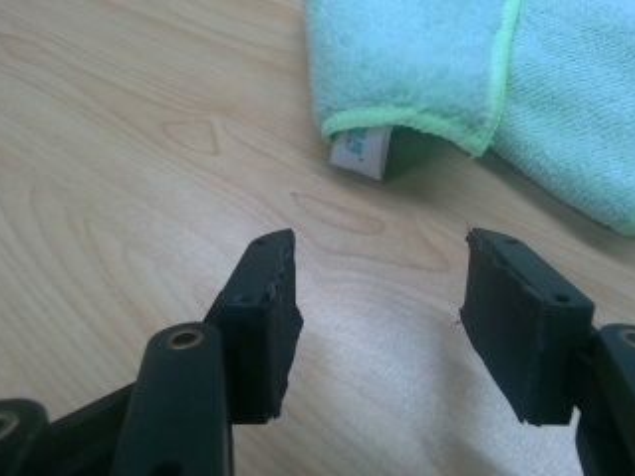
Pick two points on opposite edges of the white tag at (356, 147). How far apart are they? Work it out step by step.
Actual span ≈ 2.1 cm
Endpoints: (331, 143), (388, 153)
Apparent span = sqrt((388 - 331)^2 + (153 - 143)^2) = 58 px
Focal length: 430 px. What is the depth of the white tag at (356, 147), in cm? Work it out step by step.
Distance = focal length * actual span / apparent span = 430 * 2.1 / 58 = 15.6 cm
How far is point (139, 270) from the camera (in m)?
0.149
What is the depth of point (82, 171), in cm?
17.3
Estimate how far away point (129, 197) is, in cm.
16.5
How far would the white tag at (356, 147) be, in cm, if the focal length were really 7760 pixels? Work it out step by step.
Distance = focal length * actual span / apparent span = 7760 * 2.1 / 58 = 281.0 cm
